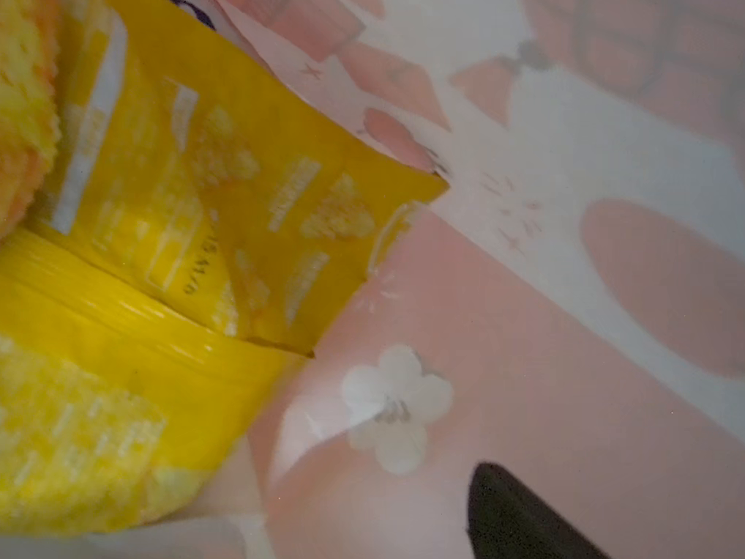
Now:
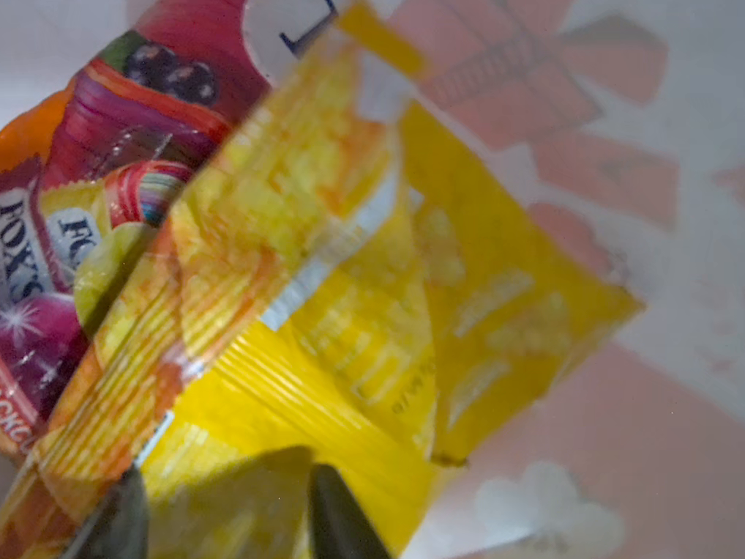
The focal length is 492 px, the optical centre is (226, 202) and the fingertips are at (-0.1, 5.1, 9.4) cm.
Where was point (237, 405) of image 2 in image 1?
[36, 308]
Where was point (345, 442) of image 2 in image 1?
[150, 331]
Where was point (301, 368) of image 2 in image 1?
[95, 264]
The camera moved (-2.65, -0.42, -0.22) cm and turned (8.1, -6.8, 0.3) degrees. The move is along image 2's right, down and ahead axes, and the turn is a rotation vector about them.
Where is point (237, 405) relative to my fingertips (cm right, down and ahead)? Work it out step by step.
In image 1: (36, 308)
Lens distortion: small
Without the rotation = (36, 308) rotated by (-8.1, 6.8, -0.3) degrees = (95, 379)
Disparity in x = 95 − 237 = -142 px
Pixels from centre = 95 − 226 = -131 px
Depth = (focal length × move right − pixels from centre × move ahead) / disparity = (492 × (-2.65) − (-131) × (-0.22)) / (-142) = (-1303.8 − 28.82) / (-142) = -1332.62 / (-142) = 9.4 cm
Right of the camera ≈ 0.2 cm
Down from the camera ≈ 3.6 cm
Offset = (right, down, depth) − fingertips = (0.2, 3.6, 9.4) − (-0.1, 5.1, 9.4) = (0.3, -1.5, 0.0) cm
Would the fingertips close on that exact spot? maybe
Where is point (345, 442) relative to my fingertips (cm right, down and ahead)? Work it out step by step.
In image 1: (150, 331)
Lens distortion: small
Without the rotation = (150, 331) rotated by (-8.1, 6.8, -0.3) degrees = (208, 407)
Disparity in x = 208 − 345 = -137 px
Pixels from centre = 208 − 226 = -18 px
Depth = (focal length × move right − pixels from centre × move ahead) / disparity = (492 × (-2.65) − (-18) × (-0.22)) / (-137) = (-1303.8 − 3.96) / (-137) = -1307.76 / (-137) = 9.5 cm
Right of the camera ≈ 2.3 cm
Down from the camera ≈ 4.3 cm
Offset = (right, down, depth) − fingertips = (2.3, 4.3, 9.5) − (-0.1, 5.1, 9.4) = (2.4, -0.8, 0.1) cm
Would the fingertips close on that exact spot? maybe
